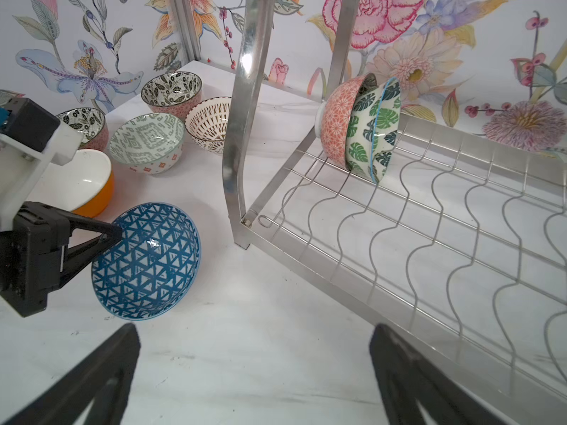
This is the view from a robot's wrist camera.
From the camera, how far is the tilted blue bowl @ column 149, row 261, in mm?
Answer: 269 millimetres
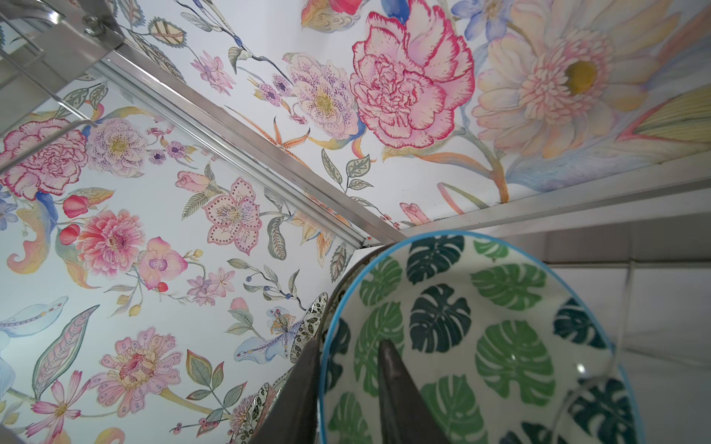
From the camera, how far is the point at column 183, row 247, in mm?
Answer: 576 millimetres
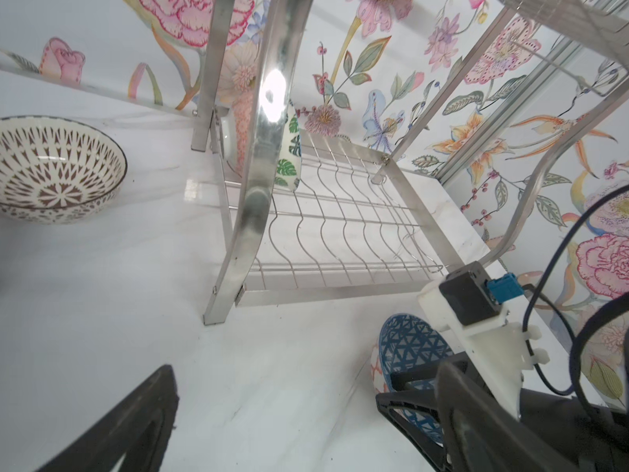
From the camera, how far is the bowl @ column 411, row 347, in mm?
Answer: 325 millimetres
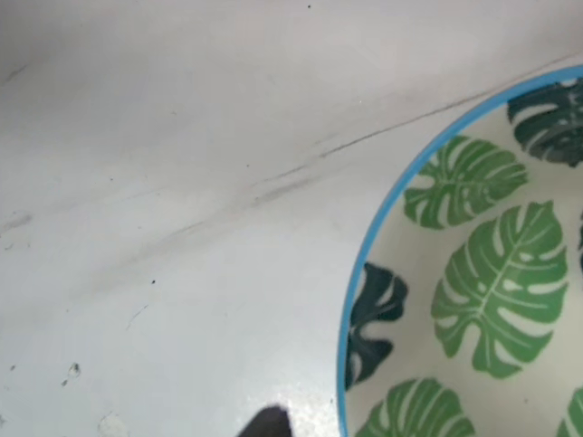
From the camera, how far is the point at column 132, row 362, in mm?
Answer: 247 millimetres
